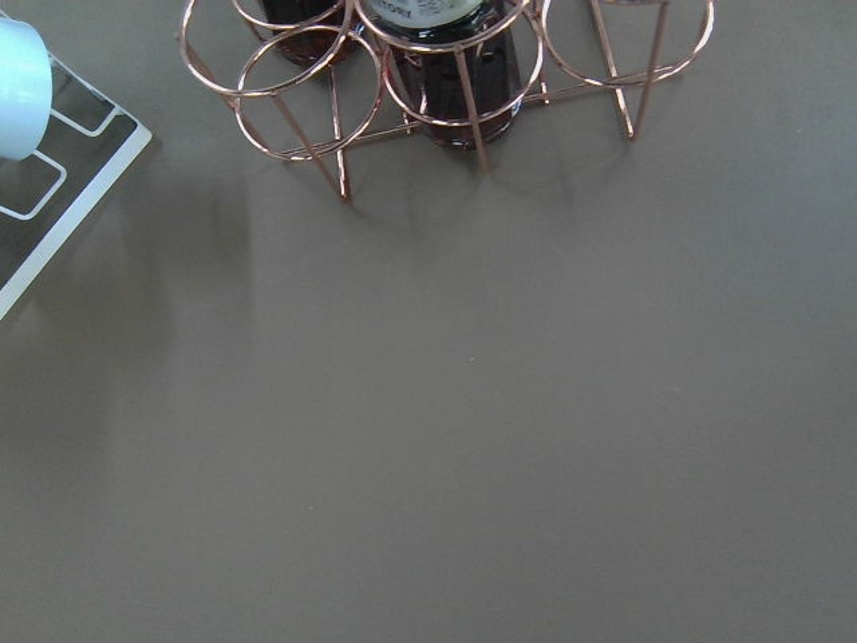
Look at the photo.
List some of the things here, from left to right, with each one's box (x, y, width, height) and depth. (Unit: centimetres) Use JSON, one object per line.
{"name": "light blue cup", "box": [0, 17, 52, 144], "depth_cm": 32.8}
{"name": "black and white tray", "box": [0, 56, 151, 263], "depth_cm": 42.2}
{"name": "dark glass bottle", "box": [372, 0, 149, 149], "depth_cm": 33.9}

